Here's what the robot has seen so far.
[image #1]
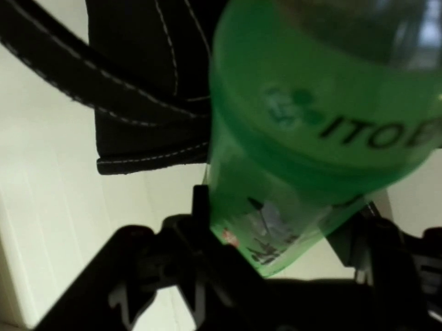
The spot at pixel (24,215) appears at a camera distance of 56.9 cm.
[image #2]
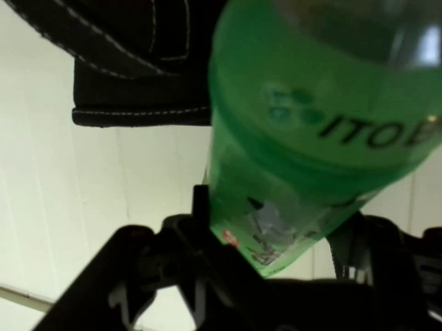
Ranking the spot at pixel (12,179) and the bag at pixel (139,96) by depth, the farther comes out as the spot at pixel (12,179).
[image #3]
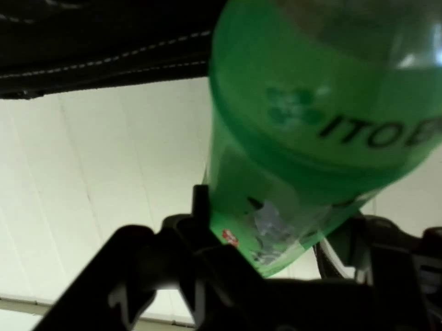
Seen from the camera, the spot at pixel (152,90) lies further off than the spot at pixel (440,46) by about 29.7 cm.
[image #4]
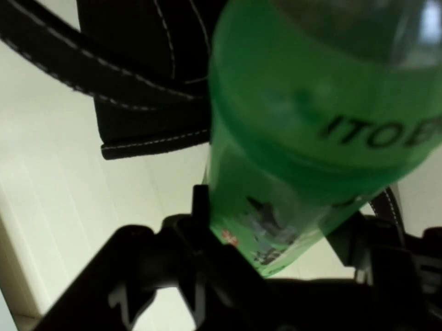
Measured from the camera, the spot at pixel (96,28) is 23.2 cm away.
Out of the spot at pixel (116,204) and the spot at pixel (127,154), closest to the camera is the spot at pixel (127,154).
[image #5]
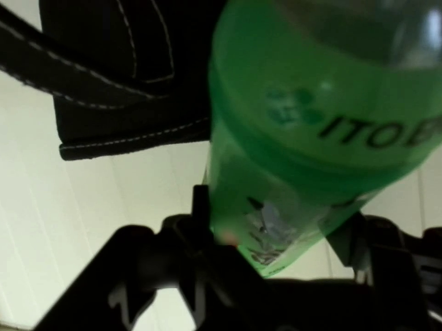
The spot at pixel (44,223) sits 51.3 cm from the camera.
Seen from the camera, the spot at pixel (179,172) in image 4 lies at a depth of 43.5 cm.
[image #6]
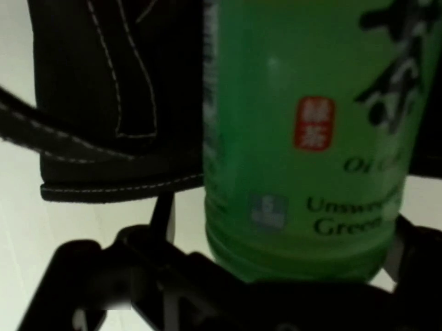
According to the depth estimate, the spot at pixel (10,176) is 45.9 cm from the camera.
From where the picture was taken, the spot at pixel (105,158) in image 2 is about 46.0 cm away.
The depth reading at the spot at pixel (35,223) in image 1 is 56.3 cm.
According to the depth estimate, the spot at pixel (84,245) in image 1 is 53.0 cm from the camera.
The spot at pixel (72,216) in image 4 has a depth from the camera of 54.1 cm.
